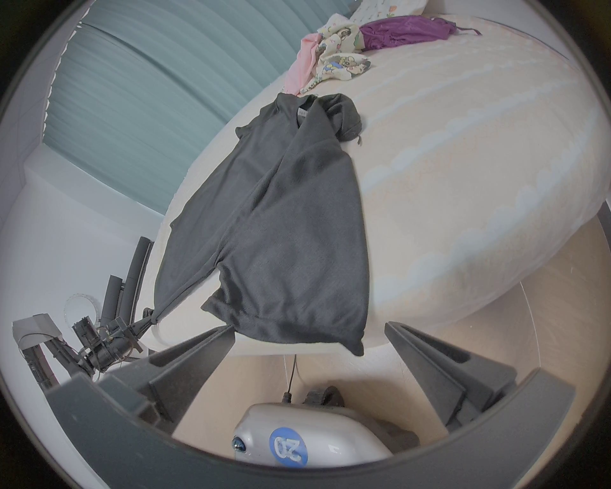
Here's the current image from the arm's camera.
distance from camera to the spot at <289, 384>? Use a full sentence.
The scene depth at the spot at <289, 384> is 49 centimetres.
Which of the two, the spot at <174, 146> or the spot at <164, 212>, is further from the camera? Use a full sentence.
Of the spot at <174, 146> and the spot at <164, 212>, the one sitting further away is the spot at <164, 212>.
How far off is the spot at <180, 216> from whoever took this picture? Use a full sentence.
The estimated depth of the spot at <180, 216> from the camera is 48 centimetres.
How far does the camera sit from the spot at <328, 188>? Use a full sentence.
Measured from the camera, the spot at <328, 188> is 13 centimetres away.
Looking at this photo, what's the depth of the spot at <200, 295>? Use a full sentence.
The image puts the spot at <200, 295> at a depth of 20 centimetres.
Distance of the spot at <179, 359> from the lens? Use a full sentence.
The distance between the lens and the spot at <179, 359> is 5 centimetres.
